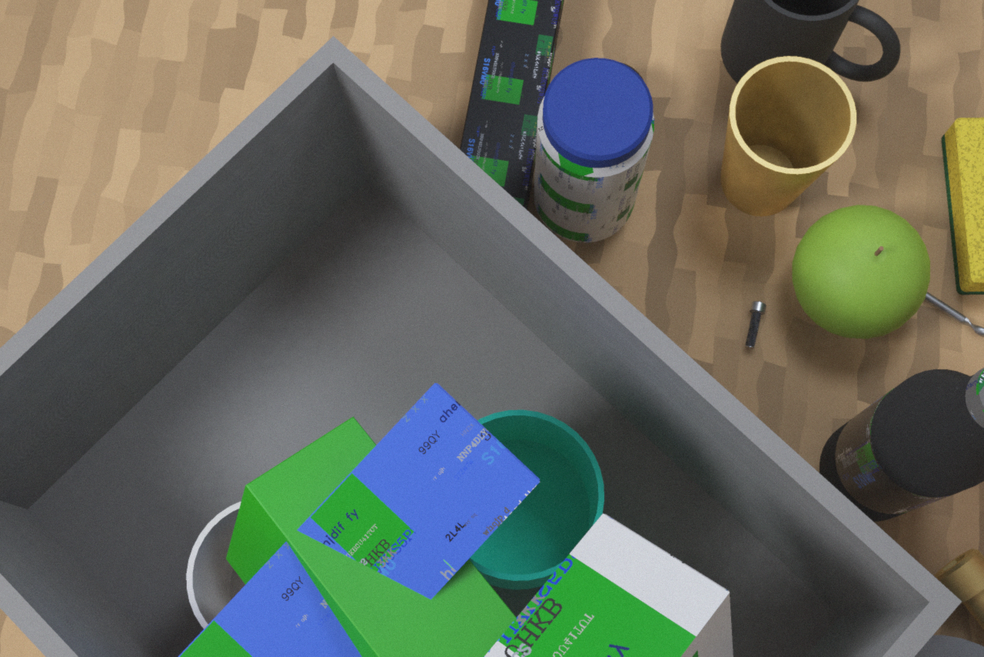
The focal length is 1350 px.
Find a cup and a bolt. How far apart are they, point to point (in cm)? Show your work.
Cup: at (783, 132), depth ~ 81.2 cm
Bolt: at (755, 322), depth ~ 80.2 cm
Gap across the image ~ 11.6 cm
Depth gap = 81.2 - 80.2 = 1.0 cm
Straight-line distance = sqrt(gap across the image**2 + depth gap**2) = sqrt(11.6**2 + 1.0**2) = 11.6 cm
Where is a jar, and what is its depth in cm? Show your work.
Location: (591, 148)
Edge pixels: (536, 147), (648, 153)
Span in the image = sqrt((648 - 536)**2 + (153 - 147)**2) = 112 px
Physical span ~ 5.9 cm
Distance from the camera = focal length * physical span / span in the image = 1350 * 5.9 / 112 = 71.1 cm
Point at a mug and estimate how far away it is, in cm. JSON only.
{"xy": [802, 35], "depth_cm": 76.0}
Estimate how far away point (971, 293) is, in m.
0.808
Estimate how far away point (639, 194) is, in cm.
83.0
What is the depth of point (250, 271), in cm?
78.9
